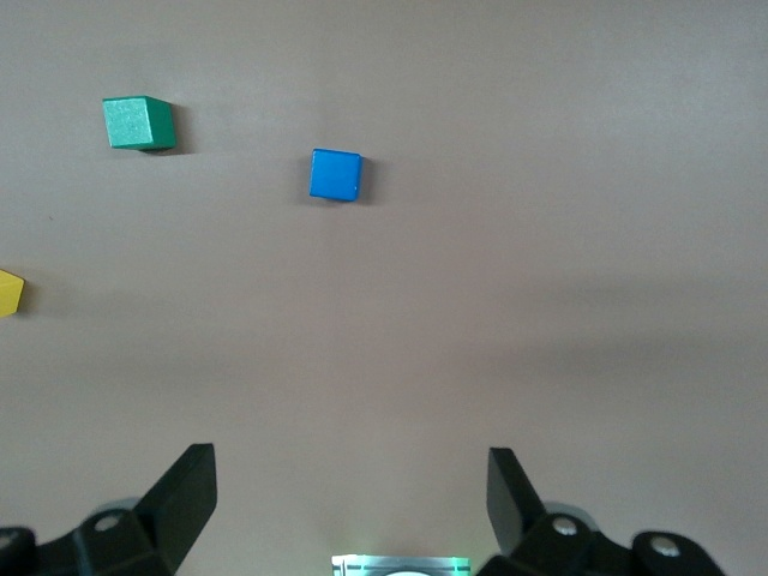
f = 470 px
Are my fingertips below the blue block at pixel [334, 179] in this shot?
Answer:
Yes.
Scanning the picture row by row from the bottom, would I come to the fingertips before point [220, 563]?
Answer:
No.
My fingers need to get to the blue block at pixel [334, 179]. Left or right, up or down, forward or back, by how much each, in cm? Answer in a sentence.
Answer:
My fingers reach the blue block at pixel [334, 179] once I move 4.2 centimeters to the left, 13.8 centimeters up and 35.1 centimeters forward.
